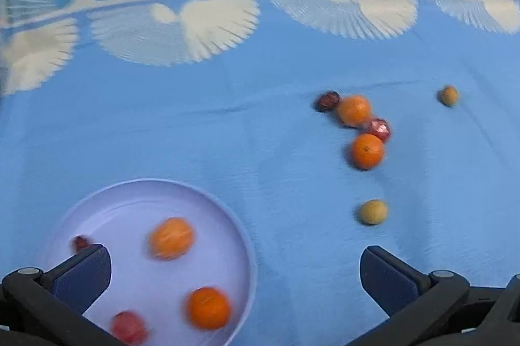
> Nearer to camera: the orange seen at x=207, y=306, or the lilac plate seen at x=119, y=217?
the orange
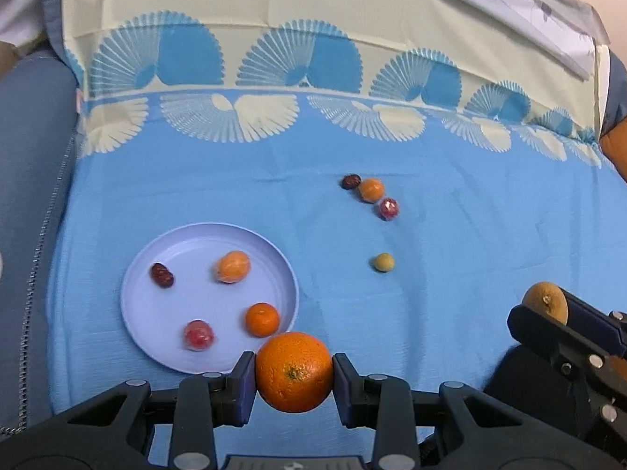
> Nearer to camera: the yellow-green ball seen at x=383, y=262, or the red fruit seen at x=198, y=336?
the red fruit
